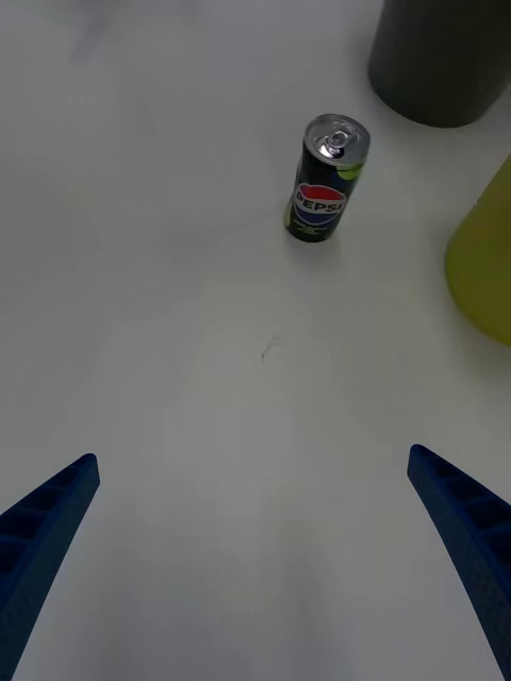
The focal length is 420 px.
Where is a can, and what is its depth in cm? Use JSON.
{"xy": [334, 154], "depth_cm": 30.9}
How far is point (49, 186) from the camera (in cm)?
37.7
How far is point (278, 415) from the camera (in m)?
0.331
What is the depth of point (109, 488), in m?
0.291
